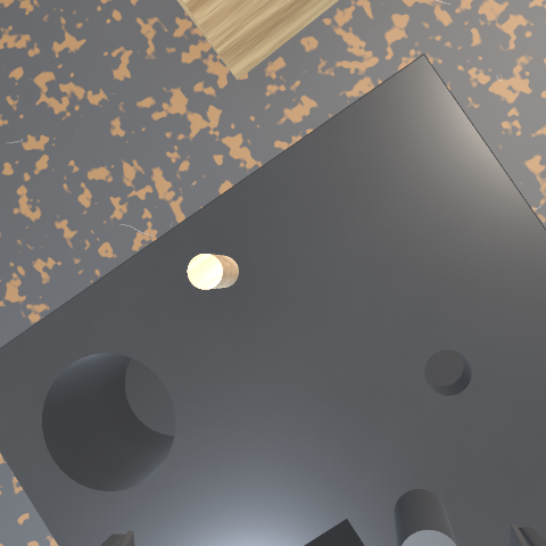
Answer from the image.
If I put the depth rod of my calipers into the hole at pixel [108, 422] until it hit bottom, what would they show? ~7.3 cm
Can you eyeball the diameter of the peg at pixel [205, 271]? ~1.1 cm
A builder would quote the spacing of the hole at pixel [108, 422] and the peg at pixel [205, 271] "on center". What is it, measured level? ~6.5 cm
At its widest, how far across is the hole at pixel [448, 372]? ~1.5 cm
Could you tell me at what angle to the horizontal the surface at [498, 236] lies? ~0°
